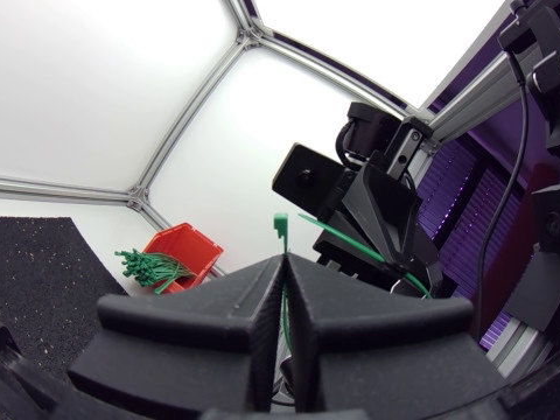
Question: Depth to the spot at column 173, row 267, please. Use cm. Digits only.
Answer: 59.8

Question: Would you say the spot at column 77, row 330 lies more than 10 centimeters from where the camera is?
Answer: Yes.

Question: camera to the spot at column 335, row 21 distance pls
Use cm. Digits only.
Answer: 53.6

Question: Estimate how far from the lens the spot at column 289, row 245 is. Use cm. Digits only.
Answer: 81.4

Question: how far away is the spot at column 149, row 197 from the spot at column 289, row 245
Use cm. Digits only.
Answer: 54.2

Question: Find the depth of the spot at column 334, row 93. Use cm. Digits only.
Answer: 79.0

